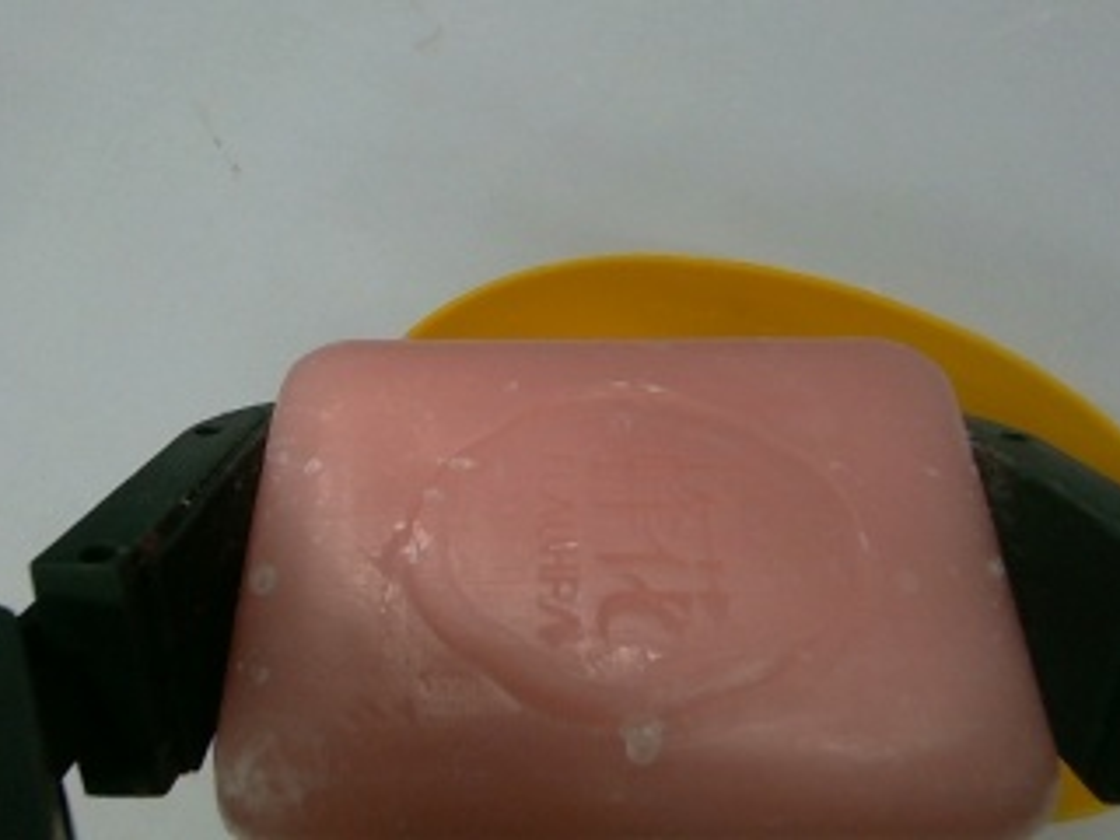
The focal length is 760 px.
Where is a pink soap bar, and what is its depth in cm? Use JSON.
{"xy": [624, 614], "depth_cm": 6.7}
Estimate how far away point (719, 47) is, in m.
0.204
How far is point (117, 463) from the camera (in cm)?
20.8
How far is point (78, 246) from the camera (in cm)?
23.6
